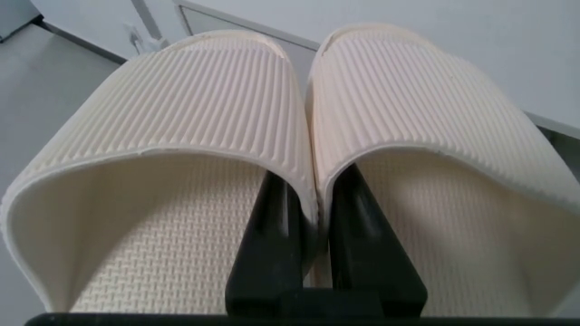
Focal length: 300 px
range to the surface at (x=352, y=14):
0.43 m.
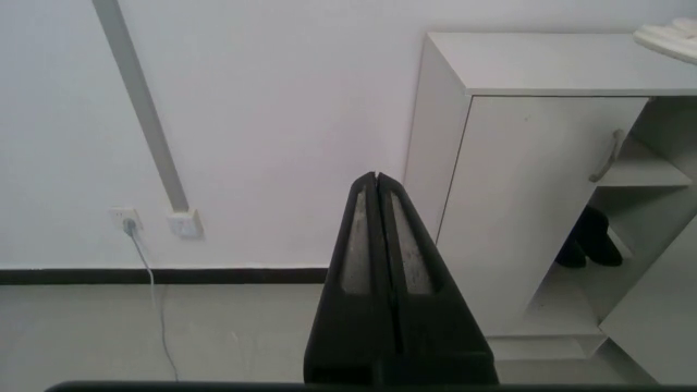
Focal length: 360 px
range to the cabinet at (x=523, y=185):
0.52 m.
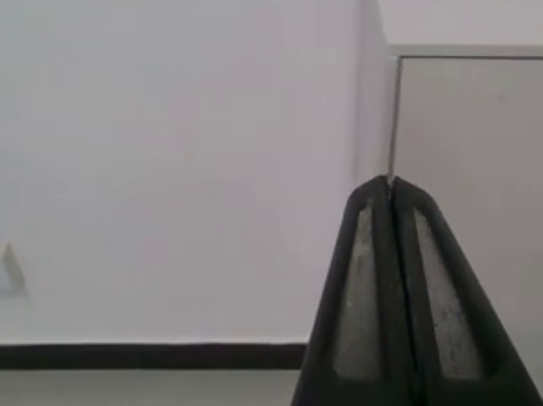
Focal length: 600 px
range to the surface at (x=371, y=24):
0.54 m.
